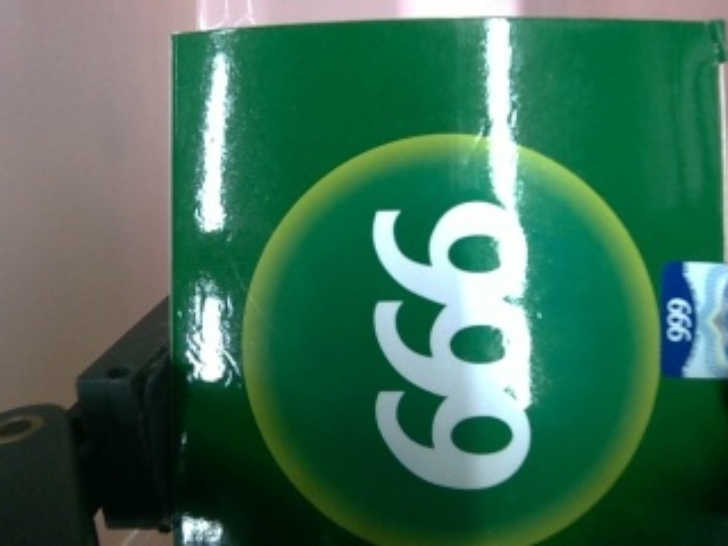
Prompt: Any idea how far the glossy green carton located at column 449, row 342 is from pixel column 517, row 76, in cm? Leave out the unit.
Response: 3.7

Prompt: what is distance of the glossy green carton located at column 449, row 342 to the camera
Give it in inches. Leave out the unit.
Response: 2.6

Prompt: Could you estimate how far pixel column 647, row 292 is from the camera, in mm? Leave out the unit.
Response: 65

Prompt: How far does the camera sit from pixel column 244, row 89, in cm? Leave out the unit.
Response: 6.8

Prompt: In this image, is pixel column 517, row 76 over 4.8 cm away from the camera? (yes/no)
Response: yes

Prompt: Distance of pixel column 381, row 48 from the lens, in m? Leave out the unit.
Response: 0.066

